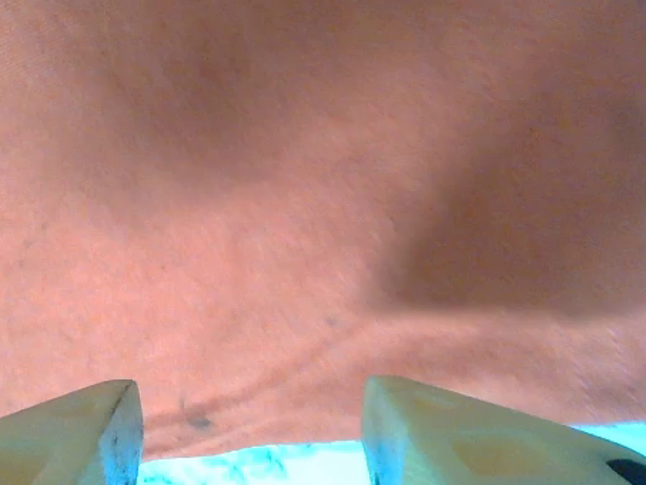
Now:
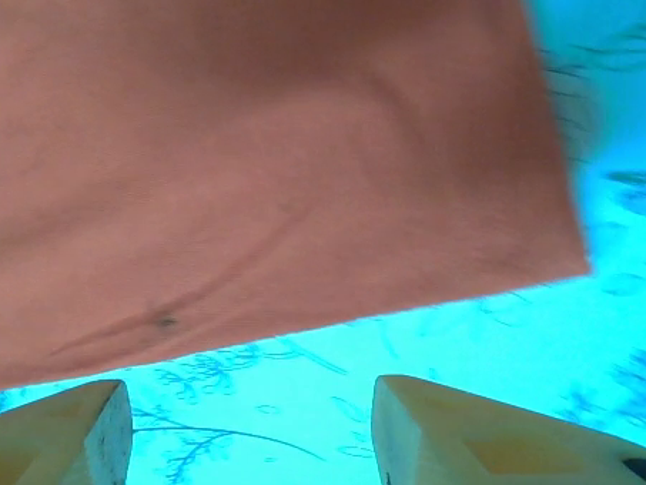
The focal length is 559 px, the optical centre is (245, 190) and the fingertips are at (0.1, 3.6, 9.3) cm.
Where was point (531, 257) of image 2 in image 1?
out of view
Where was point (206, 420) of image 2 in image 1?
out of view
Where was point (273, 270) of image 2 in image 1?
[323, 378]
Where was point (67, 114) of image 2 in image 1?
[54, 210]
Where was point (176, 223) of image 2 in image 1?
[202, 329]
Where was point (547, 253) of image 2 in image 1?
out of view
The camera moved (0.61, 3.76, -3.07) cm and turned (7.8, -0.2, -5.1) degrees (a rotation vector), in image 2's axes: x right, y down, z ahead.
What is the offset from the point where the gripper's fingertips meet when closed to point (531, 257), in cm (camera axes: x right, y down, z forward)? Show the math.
Same point in image 1: out of view, so can't triangulate
Estimated depth ~ 12.0 cm
Right of the camera = (x - centre x) * depth / focal length = (531 - 245) * 12.0 / 559 = 6.1 cm
Down from the camera = (y - centre y) * depth / focal length = (257 - 190) * 12.0 / 559 = 1.4 cm
From the fingertips = (right, down, depth) - fingertips = (6.1, 1.4, 12.0) - (0.1, 3.6, 9.3) = (6.0, -2.2, 2.7) cm
Between the fingers? no
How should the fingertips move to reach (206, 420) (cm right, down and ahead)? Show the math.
Same point in image 1: out of view, so can't triangulate
Estimated depth ~ 17.3 cm
Right of the camera = (x - centre x) * depth / focal length = (206 - 245) * 17.3 / 559 = -1.2 cm
Down from the camera = (y - centre y) * depth / focal length = (420 - 190) * 17.3 / 559 = 7.1 cm
From the fingertips = (right, down, depth) - fingertips = (-1.2, 7.1, 17.3) - (0.1, 3.6, 9.3) = (-1.3, 3.5, 8.0) cm
Between the fingers? no
